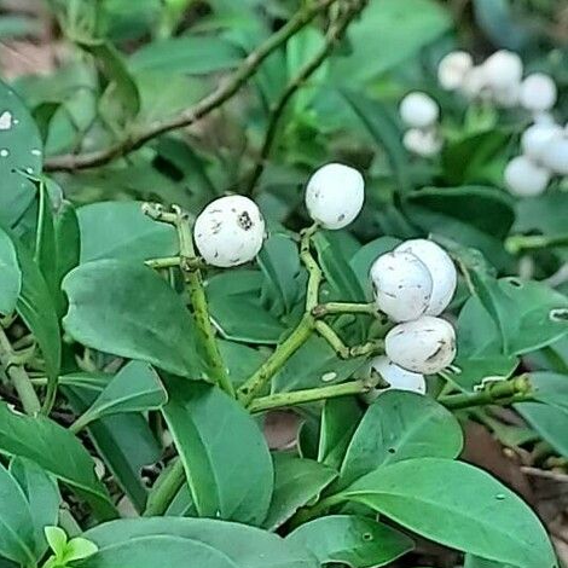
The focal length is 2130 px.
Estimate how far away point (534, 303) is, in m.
0.28
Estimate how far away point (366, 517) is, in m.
0.23
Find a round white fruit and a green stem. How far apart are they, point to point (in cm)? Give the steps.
Round white fruit: pixel (435, 271), depth ≈ 23.4 cm
Green stem: pixel (308, 395), depth ≈ 23.4 cm
Offset across the image ≈ 2.0 cm
Depth offset = 23.4 - 23.4 = 0.0 cm
Distance = √(offset across the image² + depth offset²) = √(2.0² + 0.0²) = 2.0 cm
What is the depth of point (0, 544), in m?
0.21
